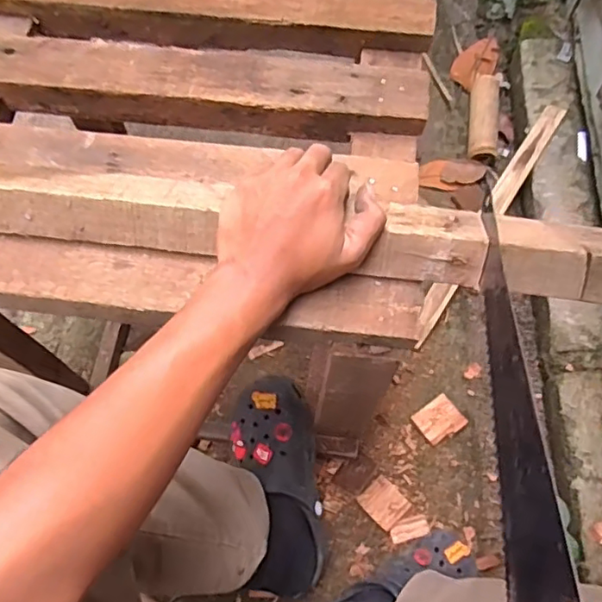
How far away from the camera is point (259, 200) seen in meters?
0.402

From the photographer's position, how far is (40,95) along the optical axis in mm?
549

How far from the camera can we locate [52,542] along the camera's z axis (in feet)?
0.824

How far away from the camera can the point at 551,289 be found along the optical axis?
432 millimetres

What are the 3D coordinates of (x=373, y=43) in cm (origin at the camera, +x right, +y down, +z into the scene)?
(7.1, -25.3, 58.8)

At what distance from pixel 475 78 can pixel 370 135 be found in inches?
27.19

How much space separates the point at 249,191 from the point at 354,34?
0.872 ft

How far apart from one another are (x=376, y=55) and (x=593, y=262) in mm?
304

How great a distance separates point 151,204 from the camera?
0.431m

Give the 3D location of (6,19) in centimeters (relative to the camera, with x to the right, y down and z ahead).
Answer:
(-30.7, -29.1, 60.0)

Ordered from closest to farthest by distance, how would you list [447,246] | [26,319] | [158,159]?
[447,246]
[158,159]
[26,319]

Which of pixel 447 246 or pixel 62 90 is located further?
pixel 62 90

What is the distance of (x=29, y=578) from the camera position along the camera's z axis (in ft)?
0.795

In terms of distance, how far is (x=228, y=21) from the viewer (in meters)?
0.580

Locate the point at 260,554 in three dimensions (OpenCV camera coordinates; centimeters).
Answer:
(-4.0, 24.6, 54.5)

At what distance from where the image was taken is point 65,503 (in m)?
0.259

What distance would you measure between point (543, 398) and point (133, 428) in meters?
0.711

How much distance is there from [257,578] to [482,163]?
0.777 m

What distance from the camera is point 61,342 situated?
900mm

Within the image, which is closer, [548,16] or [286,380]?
[286,380]

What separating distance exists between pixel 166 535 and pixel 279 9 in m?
0.500

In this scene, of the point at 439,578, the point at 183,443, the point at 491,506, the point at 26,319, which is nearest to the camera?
the point at 183,443

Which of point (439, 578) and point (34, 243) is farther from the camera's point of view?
point (439, 578)
